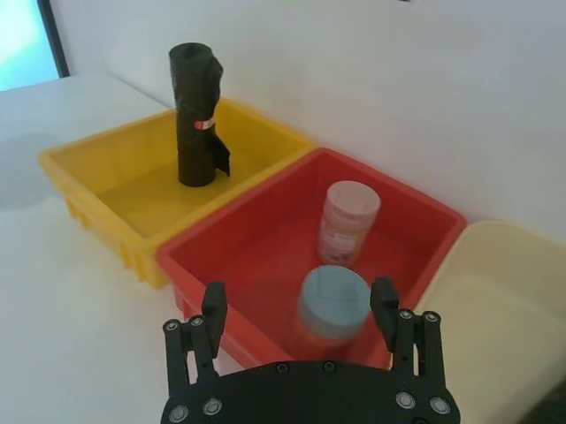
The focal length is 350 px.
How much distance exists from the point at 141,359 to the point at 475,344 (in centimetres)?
29.3

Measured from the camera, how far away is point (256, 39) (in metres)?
0.427

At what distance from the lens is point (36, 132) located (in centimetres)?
49.6

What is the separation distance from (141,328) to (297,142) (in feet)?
0.868

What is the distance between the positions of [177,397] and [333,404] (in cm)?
4.7

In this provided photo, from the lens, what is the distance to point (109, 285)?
0.321 meters

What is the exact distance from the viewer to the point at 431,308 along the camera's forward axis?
0.335 m

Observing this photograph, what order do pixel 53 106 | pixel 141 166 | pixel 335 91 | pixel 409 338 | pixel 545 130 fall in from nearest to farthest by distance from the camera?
pixel 409 338, pixel 545 130, pixel 335 91, pixel 141 166, pixel 53 106

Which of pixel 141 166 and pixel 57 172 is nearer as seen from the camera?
pixel 57 172

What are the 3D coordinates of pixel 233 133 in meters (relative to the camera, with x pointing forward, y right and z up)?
(0.486, -0.072, 0.110)

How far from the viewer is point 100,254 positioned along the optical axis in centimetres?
34.4

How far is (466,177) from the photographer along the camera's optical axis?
35.1 centimetres

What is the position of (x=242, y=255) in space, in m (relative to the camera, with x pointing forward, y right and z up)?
(0.358, -0.043, -0.045)

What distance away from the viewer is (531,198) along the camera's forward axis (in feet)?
1.055

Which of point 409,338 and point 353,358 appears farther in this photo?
point 353,358

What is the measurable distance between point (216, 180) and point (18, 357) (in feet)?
0.867

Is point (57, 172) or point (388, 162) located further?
point (388, 162)

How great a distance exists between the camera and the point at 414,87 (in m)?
0.340

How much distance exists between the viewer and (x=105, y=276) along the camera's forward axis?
1.074ft

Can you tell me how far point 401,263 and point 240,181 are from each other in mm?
220

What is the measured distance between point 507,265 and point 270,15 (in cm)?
37.5

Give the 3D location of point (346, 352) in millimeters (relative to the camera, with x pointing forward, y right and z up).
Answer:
(240, 43, -98)

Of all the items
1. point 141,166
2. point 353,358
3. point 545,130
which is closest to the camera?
point 353,358
